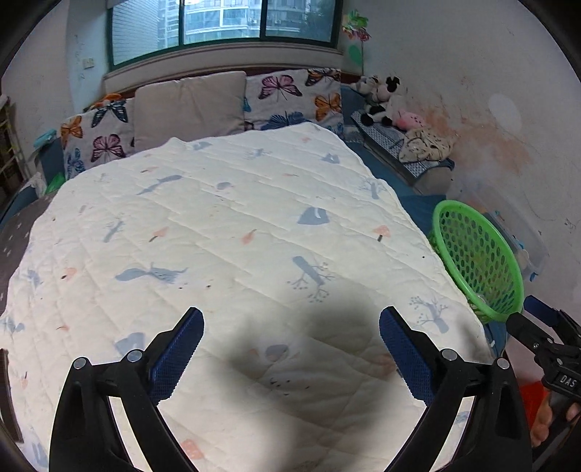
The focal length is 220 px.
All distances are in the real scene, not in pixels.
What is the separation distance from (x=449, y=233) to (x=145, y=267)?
58.1 cm

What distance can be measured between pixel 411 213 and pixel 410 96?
81.2 centimetres

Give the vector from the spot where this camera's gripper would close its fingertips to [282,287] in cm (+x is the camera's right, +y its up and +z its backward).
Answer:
(-0.7, -0.8, -10.3)

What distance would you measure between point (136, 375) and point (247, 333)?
0.152m

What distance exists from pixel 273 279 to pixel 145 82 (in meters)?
1.972

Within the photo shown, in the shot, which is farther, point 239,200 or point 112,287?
point 239,200

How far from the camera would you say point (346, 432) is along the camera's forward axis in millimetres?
139

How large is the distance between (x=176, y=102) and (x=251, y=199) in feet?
3.034

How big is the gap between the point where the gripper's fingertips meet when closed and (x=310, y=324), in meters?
0.091

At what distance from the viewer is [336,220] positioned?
1.010 ft

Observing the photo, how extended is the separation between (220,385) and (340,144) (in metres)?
0.527

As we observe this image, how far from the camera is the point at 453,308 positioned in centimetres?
22.1

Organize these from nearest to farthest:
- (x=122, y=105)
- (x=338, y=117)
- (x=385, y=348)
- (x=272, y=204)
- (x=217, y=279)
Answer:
(x=385, y=348) < (x=217, y=279) < (x=272, y=204) < (x=122, y=105) < (x=338, y=117)

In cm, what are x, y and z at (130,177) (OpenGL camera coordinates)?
(-33.1, 14.4, -36.4)

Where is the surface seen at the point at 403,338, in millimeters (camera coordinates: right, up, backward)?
(49, -40, -82)

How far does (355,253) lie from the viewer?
27.1 cm

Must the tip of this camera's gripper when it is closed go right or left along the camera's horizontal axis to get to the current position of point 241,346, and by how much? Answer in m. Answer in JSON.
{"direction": "left", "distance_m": 0.045}

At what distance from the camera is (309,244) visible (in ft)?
0.907

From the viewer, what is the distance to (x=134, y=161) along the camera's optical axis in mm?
411

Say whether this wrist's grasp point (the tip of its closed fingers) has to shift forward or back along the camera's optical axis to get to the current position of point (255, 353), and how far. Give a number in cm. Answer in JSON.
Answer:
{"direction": "forward", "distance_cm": 5.6}

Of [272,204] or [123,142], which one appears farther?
[123,142]

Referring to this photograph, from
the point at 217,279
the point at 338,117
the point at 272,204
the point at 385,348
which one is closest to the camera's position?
the point at 385,348

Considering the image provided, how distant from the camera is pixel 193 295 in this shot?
0.219 m

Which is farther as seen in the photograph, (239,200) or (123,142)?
(123,142)

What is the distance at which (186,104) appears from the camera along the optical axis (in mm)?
826

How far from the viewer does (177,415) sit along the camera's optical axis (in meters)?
0.137

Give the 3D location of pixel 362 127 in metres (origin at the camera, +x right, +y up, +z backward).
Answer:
(0.441, 0.725, -1.173)
